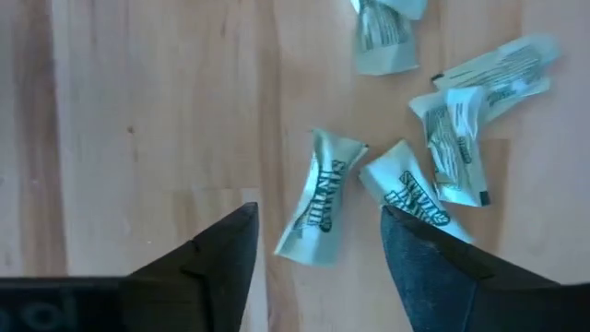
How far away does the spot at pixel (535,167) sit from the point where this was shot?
approx. 15.1 cm
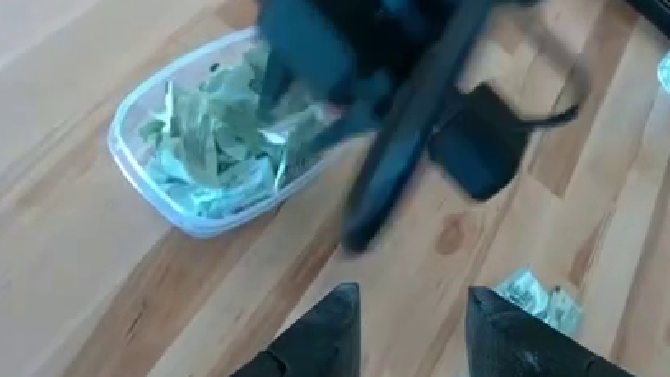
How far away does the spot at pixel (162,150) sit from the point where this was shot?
approx. 29.3 cm
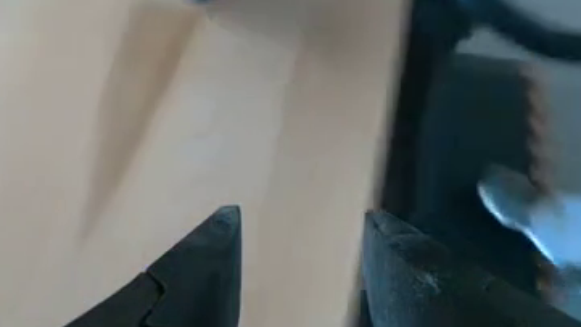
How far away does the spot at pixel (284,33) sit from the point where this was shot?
approx. 25.6 cm
